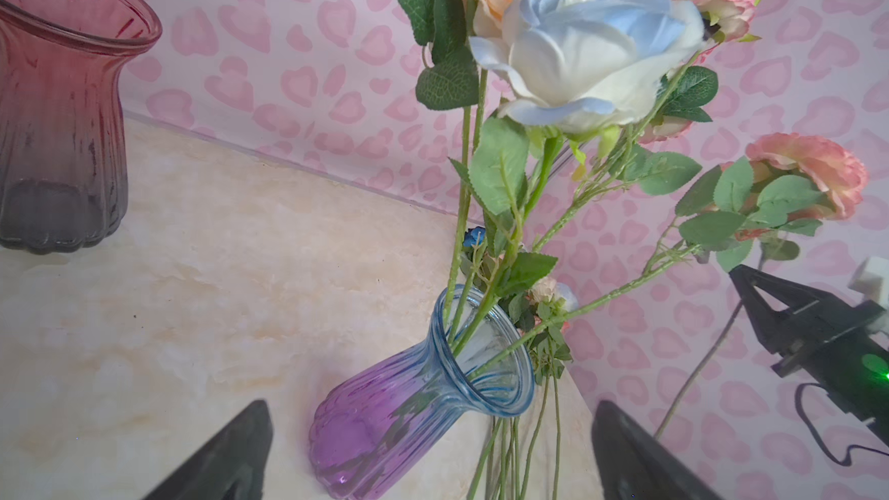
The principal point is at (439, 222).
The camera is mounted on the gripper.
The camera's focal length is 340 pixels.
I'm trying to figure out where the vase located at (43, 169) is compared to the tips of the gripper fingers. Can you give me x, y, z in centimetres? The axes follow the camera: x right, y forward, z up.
-30.2, 17.4, 9.2
